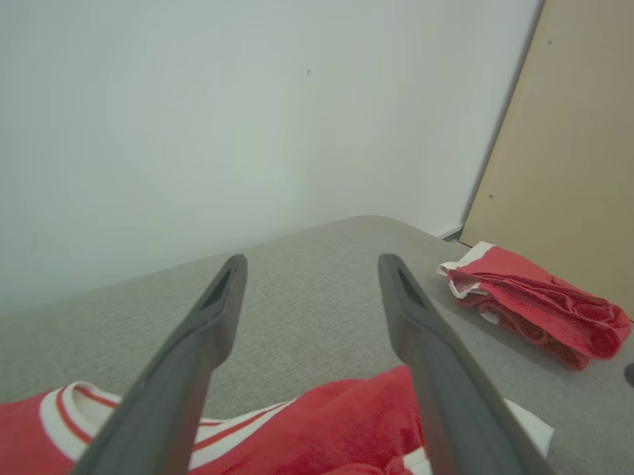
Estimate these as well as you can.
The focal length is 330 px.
Which is nearer to us in this shot, the shirt at pixel (342, 424) or the surface at (325, 199)?
1) the shirt at pixel (342, 424)
2) the surface at (325, 199)
1
Determine whether the surface at (80, 52) is positioned at a distance of less than 75 cm from the camera.
1) No
2) Yes
2
How far back from the lens is the surface at (515, 340)?
1) 22 cm
2) 32 cm
2
What's the z-distance of the surface at (358, 15) from the camera?
1) 9 cm
2) 17 cm
3) 54 cm
4) 30 cm
3
Between the surface at (379, 431) and the surface at (320, 301), how much farther out is the latter?
1) 29 cm
2) 14 cm
2
